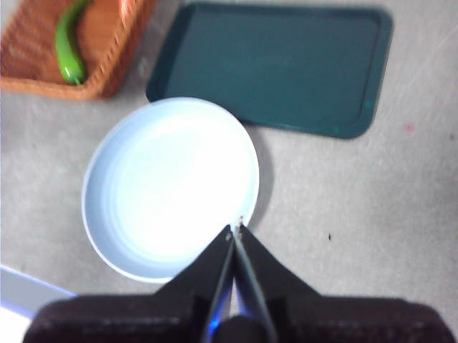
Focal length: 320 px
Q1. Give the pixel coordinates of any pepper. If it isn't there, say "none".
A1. (67,43)

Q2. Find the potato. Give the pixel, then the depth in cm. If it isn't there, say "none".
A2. none

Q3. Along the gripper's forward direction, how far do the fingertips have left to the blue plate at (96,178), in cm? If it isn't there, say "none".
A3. 24.2

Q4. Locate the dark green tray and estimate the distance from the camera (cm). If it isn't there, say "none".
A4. (275,64), 37.3 cm

